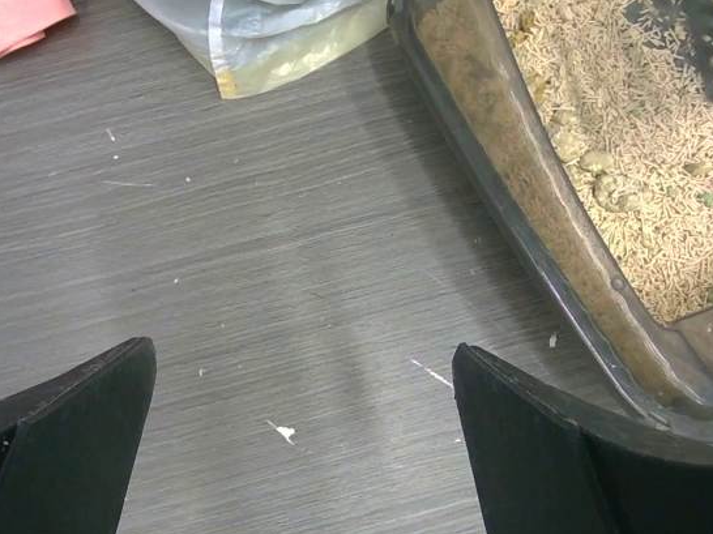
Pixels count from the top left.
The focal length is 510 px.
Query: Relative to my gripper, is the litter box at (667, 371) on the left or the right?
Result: Right.
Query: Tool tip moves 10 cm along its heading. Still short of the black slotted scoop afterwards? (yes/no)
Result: Yes.
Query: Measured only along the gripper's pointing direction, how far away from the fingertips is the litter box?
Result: 5.0 cm.
